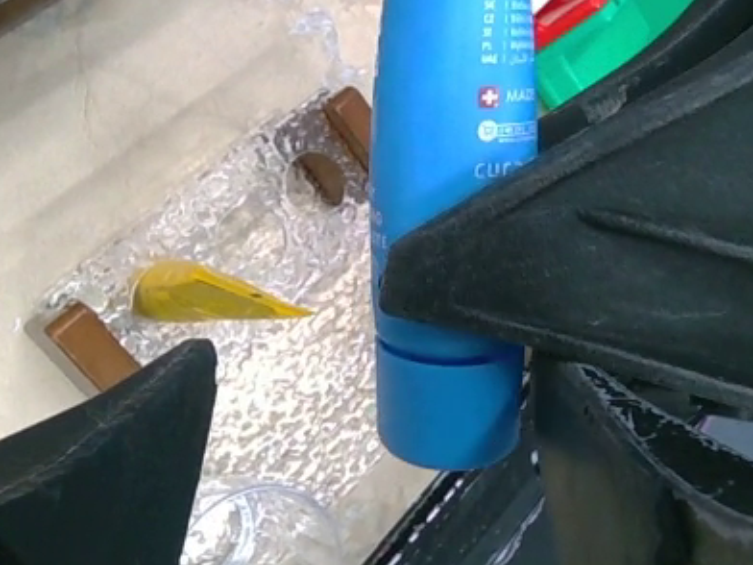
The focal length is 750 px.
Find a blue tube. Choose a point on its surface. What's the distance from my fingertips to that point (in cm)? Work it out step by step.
Where the fingertips would meet: pixel (371, 355), depth ≈ 14.8 cm
Blue tube: pixel (456, 49), depth ≈ 12.0 cm
Ahead = object depth - fingertip depth = 12.0 - 14.8 = -2.8 cm
Right of the fingertips ≈ 1.5 cm
Down from the fingertips ≈ -5.4 cm
Straight-line distance = √(ahead² + right² + down²) = √((-2.8)² + 1.5² + (-5.4)²) = 6.3 cm
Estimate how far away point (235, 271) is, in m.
0.425
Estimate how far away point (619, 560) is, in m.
0.086
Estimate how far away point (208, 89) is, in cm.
42.7
